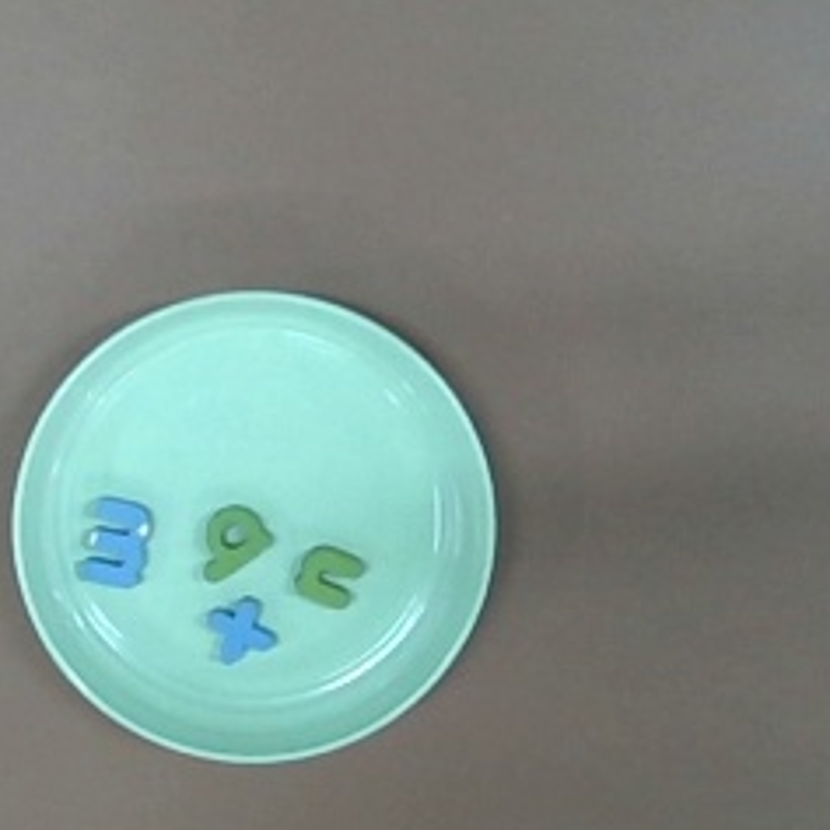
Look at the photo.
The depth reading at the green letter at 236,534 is 23 inches.
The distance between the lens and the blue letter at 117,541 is 23 inches.
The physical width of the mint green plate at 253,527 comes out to 8 inches.
